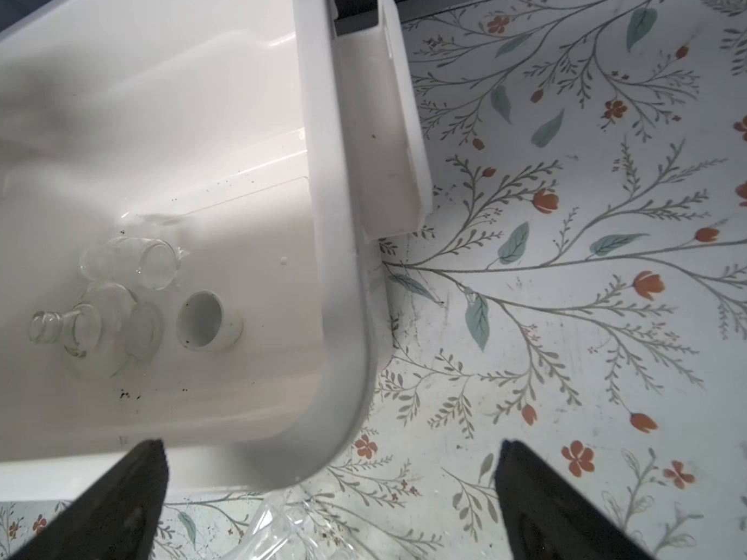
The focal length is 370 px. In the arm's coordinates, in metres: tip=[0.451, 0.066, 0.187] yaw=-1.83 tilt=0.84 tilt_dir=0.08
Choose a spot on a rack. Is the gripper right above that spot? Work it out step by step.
Rack: pixel (298, 546)
Going straight down, the gripper lands at: (330, 461)
Gap right in the picture: about -0.088 m
Gap up in the picture: about -0.083 m
Picture right, in the arm's axes = (cos(yaw), sin(yaw)) = (cos(-1.83), sin(-1.83)) = (-0.256, -0.967)
Picture up, in the arm's axes = (-sin(yaw), cos(yaw)) = (0.967, -0.256)
Move = gap right * picture right + gap up * picture up = -0.088 * (-0.256, -0.967) + (-0.083) * (0.967, -0.256) = (-0.058, 0.106) m
Target = tip + move = (0.451, 0.066) + (-0.058, 0.106) = (0.393, 0.172) m
Distance to move = sqrt((-0.058)^2 + 0.106^2) = 0.121 m
Lined up (within 0.02 m)? 0.121 >= 0.02, so no
